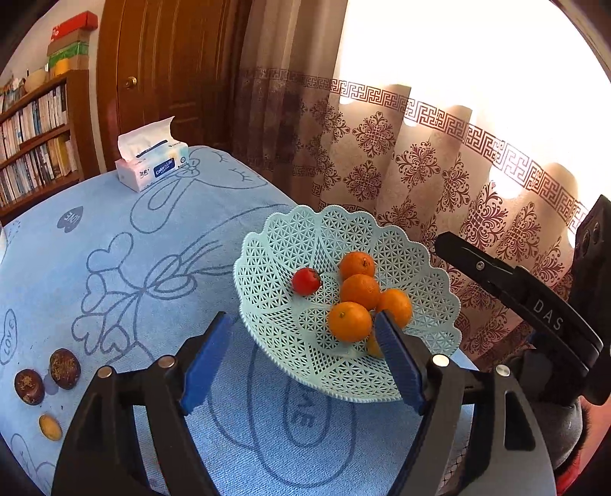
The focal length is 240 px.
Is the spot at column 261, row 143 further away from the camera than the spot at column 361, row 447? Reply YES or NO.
YES
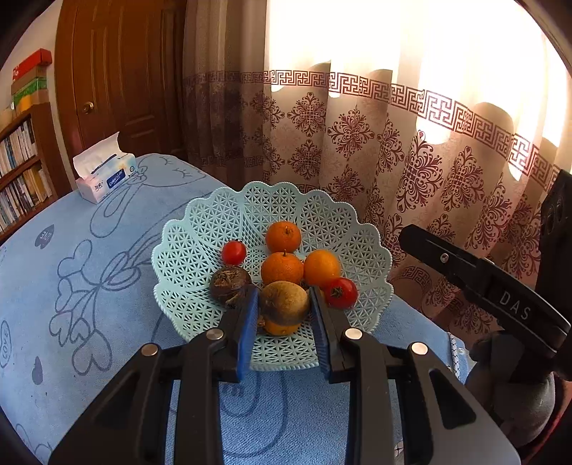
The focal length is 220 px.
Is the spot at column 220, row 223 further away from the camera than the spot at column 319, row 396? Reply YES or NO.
YES
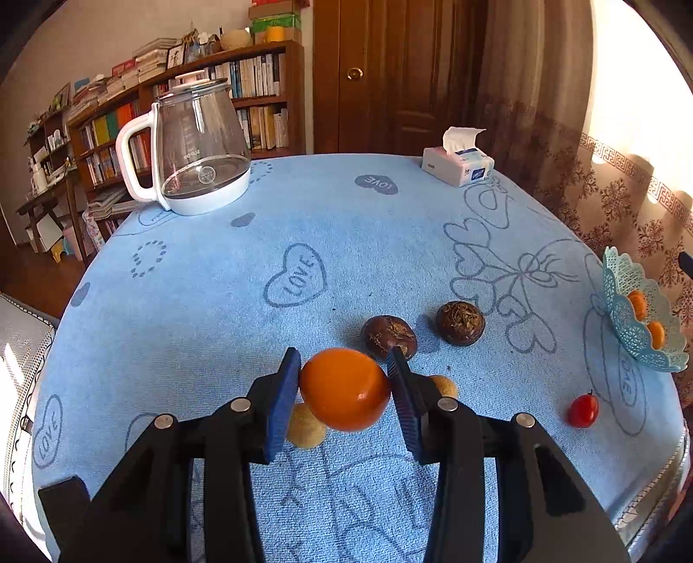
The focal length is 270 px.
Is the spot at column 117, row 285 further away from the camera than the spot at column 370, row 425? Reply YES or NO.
YES
